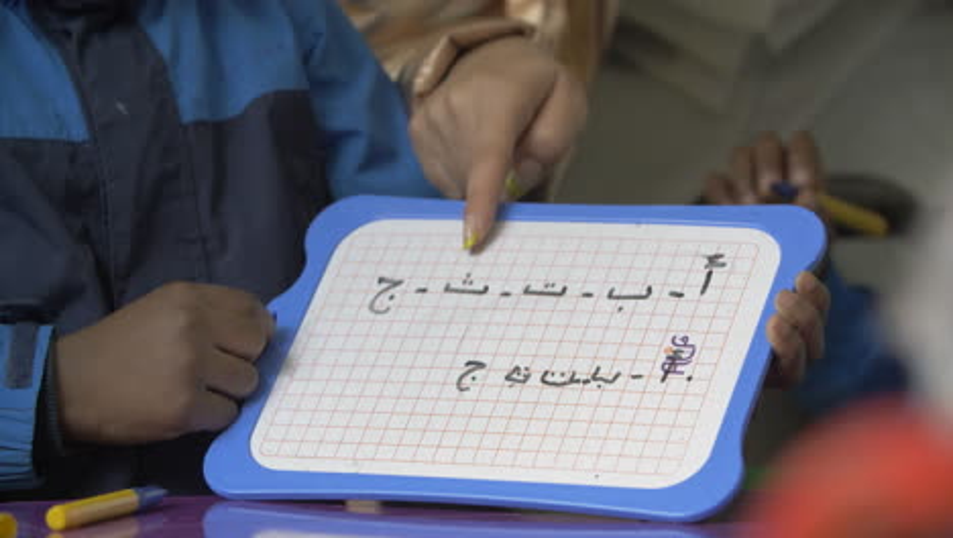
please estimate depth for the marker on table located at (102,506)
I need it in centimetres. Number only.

90.6

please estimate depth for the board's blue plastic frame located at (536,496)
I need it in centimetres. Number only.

88.2

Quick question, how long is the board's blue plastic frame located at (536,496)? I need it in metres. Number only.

0.313

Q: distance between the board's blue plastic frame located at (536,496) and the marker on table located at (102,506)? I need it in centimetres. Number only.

21.0

